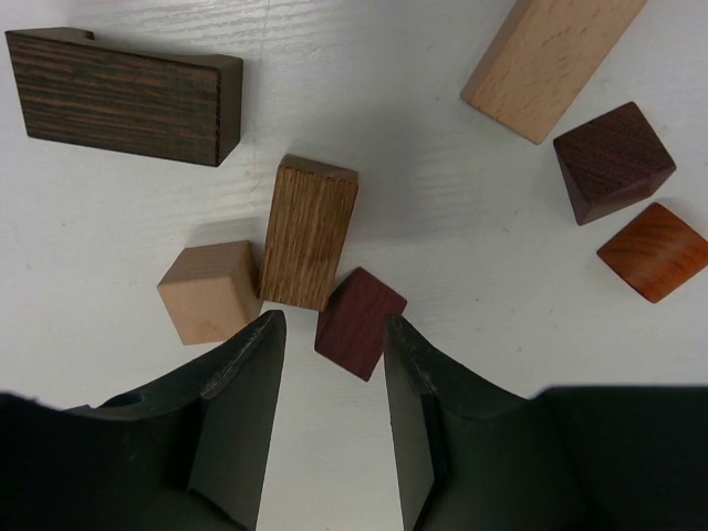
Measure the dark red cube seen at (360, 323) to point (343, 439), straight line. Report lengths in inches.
Roughly 3.9 inches in a straight line.
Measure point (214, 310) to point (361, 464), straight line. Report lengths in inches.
Roughly 6.0 inches in a straight line.
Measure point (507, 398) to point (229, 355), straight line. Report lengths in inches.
Roughly 2.4 inches in a straight line.
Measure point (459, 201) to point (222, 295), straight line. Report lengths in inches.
Roughly 3.9 inches in a straight line.
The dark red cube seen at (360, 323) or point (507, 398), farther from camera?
That would be the dark red cube seen at (360, 323).
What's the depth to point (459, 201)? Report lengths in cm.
17.3 centimetres, roughly.
